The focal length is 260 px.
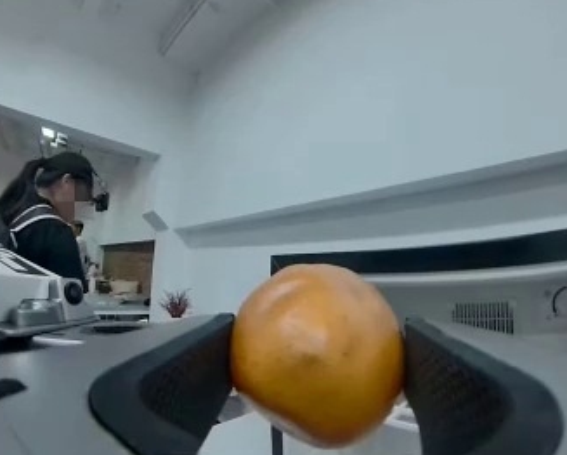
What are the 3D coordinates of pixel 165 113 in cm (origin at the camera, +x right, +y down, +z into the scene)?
(-111.5, -101.8, 220.4)

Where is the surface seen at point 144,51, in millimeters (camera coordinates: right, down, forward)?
(-1380, -1625, 2048)

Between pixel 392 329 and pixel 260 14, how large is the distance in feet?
8.12

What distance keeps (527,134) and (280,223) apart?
114.6cm

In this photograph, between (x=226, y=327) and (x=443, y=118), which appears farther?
(x=443, y=118)

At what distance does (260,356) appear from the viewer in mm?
77

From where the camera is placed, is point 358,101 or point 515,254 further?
point 358,101

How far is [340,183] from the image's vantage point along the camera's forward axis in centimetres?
101.5

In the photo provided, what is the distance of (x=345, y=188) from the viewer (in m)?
0.99

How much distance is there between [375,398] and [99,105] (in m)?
2.50

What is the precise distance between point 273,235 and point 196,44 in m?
2.06

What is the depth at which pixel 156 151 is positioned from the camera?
83.54 inches

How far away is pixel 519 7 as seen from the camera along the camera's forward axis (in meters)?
0.48

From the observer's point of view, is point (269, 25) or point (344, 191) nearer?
point (344, 191)

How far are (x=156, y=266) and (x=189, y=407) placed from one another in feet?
7.90

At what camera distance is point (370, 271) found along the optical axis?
23.2cm

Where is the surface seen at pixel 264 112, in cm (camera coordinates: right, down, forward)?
(-12.4, -68.1, 146.2)

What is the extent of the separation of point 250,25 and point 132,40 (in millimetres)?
1164

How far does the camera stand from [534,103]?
0.50 meters

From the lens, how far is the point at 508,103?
55.8 centimetres

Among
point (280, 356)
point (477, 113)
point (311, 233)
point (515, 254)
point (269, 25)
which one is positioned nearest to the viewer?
point (280, 356)

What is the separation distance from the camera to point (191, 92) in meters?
2.40

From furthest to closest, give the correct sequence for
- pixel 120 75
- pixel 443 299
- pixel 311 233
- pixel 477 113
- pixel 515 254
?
pixel 120 75 > pixel 311 233 > pixel 477 113 > pixel 443 299 > pixel 515 254
